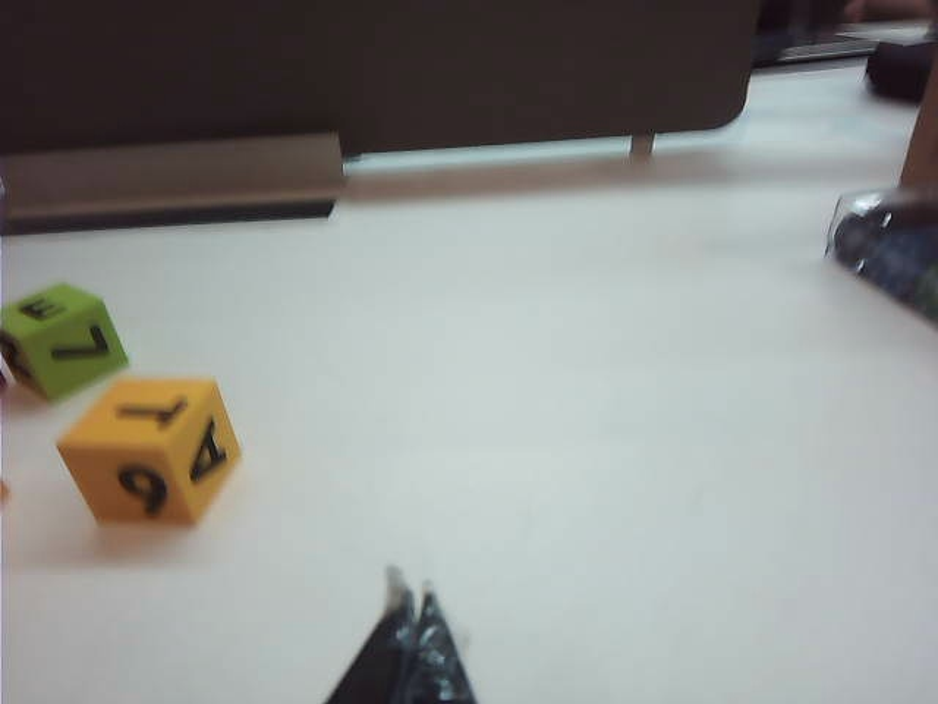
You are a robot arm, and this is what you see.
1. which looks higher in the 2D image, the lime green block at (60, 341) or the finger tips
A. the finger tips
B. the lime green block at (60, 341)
B
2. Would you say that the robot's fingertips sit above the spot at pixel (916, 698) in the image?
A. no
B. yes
B
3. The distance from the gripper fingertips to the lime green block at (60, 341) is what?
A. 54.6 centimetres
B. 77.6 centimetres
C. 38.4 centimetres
C
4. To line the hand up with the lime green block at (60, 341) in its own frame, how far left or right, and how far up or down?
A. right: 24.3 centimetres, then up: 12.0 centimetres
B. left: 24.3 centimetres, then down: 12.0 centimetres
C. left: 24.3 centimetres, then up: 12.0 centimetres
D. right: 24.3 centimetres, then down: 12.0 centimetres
B
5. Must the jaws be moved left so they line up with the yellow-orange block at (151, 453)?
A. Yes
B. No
A
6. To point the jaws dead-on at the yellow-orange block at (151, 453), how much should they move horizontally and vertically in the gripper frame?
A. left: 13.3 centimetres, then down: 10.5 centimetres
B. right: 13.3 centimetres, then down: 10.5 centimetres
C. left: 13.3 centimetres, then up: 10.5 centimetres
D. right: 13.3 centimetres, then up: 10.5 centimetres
A
